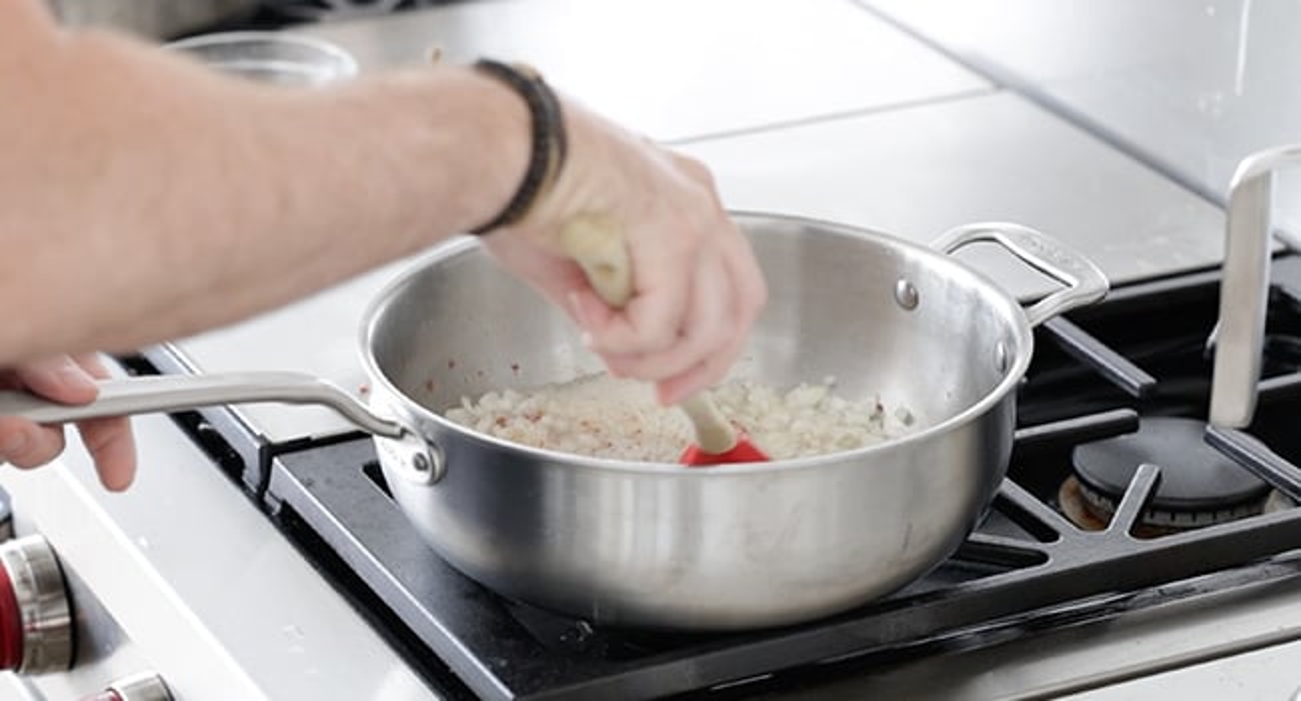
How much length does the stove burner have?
0.09 m.
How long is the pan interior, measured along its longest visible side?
0.30 m.
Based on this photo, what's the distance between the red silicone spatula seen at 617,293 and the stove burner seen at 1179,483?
0.37 m.
